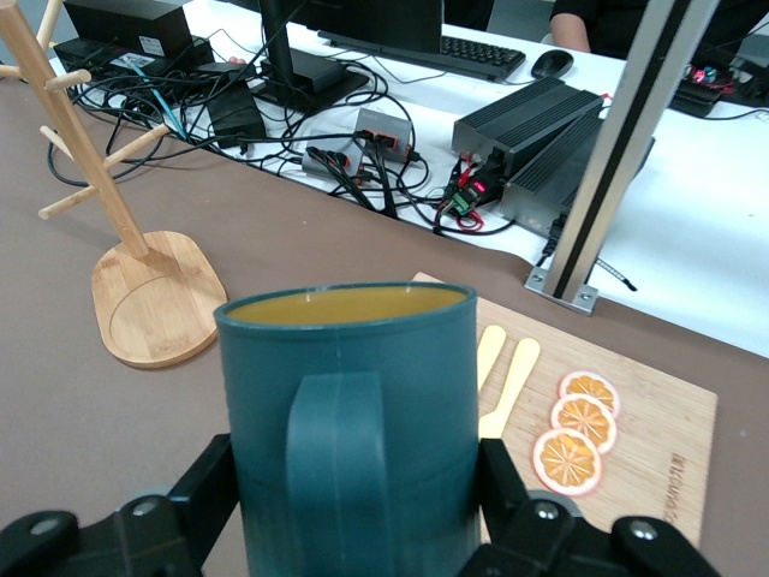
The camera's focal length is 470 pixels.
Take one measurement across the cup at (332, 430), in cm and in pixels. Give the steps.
True size ≈ 6.7 cm
Edge pixels: (231, 431), (476, 429)
Apparent size = √((476 - 231)² + (431 - 429)²) = 245 px
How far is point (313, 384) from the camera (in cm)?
10.5
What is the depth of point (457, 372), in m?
0.12
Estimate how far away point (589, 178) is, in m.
0.42
